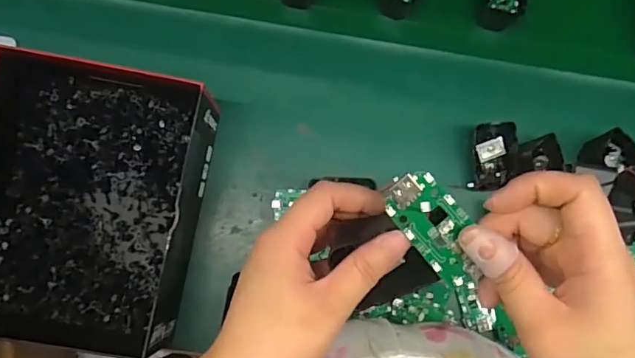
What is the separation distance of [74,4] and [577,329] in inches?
21.66

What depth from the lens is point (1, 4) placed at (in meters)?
0.527

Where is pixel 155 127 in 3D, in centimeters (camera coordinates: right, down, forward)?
(-16.0, -5.1, 49.5)

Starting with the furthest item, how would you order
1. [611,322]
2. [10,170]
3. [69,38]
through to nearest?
[69,38] → [10,170] → [611,322]

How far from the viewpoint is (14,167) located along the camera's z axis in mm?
485

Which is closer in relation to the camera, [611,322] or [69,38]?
[611,322]

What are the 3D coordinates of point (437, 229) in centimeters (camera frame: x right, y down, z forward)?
(6.1, 2.5, 24.2)

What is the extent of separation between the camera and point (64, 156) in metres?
0.491

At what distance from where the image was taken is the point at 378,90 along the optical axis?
52.0 centimetres

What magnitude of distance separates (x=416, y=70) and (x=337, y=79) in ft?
0.276

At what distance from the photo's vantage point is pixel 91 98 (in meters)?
0.493

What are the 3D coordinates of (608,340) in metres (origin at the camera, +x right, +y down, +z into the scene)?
(0.121, 0.067, 0.196)

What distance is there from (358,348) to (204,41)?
37.2 cm

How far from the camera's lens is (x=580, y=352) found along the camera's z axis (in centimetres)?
20.0

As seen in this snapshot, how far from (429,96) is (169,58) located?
288mm

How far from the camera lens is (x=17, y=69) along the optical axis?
480 millimetres

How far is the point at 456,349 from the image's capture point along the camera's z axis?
1.081ft

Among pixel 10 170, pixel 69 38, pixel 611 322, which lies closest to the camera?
pixel 611 322

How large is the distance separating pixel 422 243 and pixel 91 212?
1.236ft

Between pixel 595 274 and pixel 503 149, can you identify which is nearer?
pixel 595 274

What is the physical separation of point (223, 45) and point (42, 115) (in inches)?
7.49

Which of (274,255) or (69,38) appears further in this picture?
(69,38)

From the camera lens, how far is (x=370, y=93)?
20.50 inches
